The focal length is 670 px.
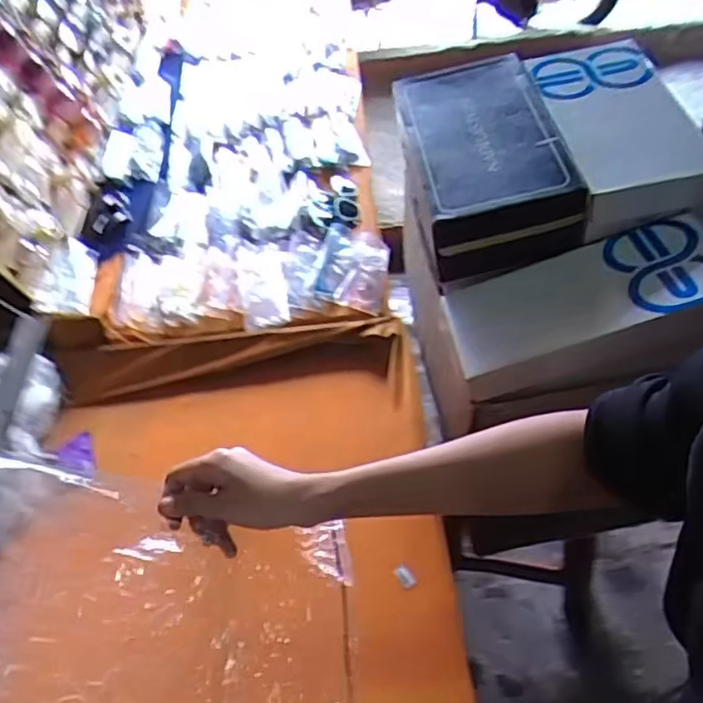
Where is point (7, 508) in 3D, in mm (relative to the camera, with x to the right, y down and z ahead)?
(-217, 99, 421)

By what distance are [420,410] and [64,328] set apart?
1.699 feet

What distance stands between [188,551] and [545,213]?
1.581 feet

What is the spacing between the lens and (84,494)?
458 millimetres

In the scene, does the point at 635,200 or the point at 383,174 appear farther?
the point at 383,174

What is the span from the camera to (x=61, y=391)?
0.921 meters

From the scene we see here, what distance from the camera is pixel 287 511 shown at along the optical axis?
0.460m

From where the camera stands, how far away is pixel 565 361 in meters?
0.647

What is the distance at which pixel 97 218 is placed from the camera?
108.7 centimetres

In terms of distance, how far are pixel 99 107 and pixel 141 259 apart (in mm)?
365

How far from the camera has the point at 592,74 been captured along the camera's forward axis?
805mm

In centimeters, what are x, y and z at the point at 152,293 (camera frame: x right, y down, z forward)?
(-30.7, -8.9, 102.8)

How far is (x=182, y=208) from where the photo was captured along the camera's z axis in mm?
1187

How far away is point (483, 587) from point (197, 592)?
3.251 ft

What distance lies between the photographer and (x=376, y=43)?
2598 millimetres

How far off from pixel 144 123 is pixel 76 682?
1127mm

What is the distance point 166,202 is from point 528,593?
101.2 centimetres

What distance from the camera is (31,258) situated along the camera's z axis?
953 millimetres

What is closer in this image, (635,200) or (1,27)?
(635,200)

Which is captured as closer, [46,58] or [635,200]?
[635,200]

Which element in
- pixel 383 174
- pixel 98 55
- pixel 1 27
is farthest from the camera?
pixel 383 174

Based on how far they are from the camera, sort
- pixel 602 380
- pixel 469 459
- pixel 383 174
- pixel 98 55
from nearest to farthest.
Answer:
pixel 469 459 → pixel 602 380 → pixel 98 55 → pixel 383 174

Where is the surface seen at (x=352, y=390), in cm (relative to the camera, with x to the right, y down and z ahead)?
(0.2, 5.2, 88.1)
